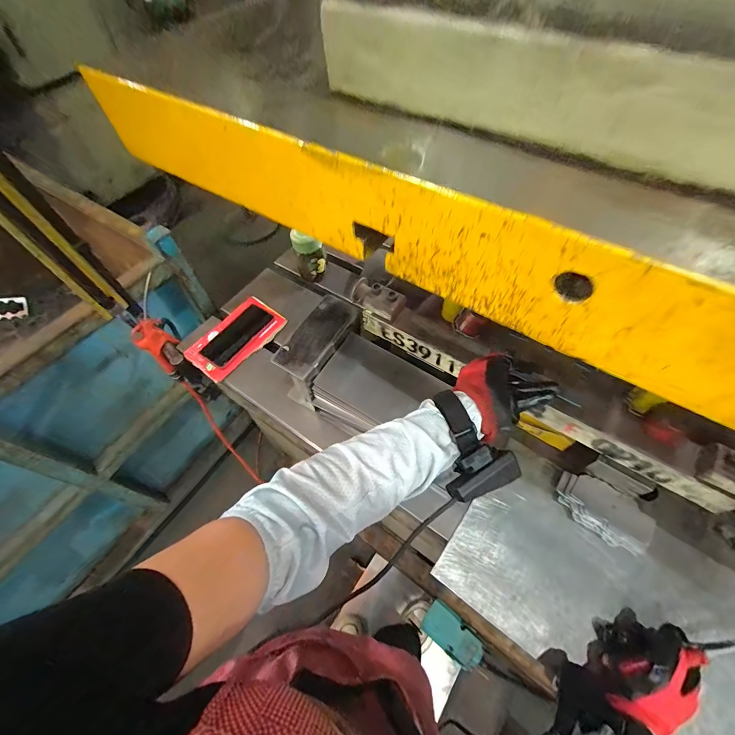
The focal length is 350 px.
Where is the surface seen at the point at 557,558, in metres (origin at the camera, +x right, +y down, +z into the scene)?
(0.281, 0.283, 0.521)

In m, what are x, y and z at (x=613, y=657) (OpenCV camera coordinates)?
(0.316, 0.372, 0.452)

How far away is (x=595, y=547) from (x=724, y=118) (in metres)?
0.55

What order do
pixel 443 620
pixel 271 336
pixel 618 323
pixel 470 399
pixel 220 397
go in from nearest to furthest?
pixel 618 323, pixel 470 399, pixel 271 336, pixel 443 620, pixel 220 397

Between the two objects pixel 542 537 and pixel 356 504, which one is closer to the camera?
pixel 356 504

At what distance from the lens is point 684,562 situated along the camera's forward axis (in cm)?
52.9

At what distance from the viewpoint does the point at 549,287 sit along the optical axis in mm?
224

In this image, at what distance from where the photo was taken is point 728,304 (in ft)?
0.56

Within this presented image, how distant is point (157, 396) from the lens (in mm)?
1181

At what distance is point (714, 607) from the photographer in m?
0.49

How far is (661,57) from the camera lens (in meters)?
0.18

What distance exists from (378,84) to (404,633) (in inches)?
53.34

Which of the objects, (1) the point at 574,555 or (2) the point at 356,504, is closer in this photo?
(2) the point at 356,504

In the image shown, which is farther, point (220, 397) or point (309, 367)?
point (220, 397)

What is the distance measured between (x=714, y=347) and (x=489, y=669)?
1337 millimetres

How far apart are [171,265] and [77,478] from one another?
2.301ft

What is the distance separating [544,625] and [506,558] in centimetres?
8.8

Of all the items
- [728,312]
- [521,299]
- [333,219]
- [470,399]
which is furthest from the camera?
[470,399]

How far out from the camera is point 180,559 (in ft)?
0.77

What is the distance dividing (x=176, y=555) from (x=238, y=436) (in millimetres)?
1546

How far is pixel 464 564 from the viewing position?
52.4 cm

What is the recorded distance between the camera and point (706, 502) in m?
0.46

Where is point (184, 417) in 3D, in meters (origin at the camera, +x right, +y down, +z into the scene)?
(-0.662, 0.181, 1.270)
